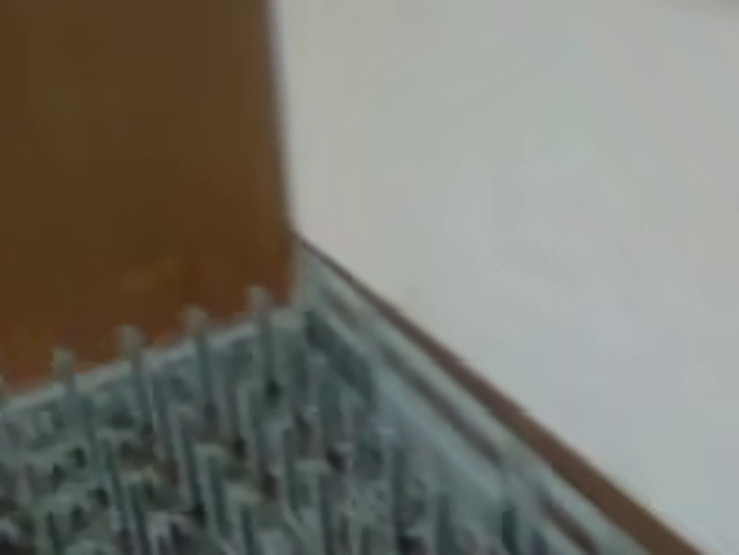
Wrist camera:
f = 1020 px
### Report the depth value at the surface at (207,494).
708 millimetres

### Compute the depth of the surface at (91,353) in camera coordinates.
902 millimetres

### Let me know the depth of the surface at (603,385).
712 millimetres

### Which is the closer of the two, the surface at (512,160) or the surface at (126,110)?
the surface at (512,160)

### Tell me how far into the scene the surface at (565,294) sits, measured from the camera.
720 millimetres

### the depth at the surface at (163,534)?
662 millimetres

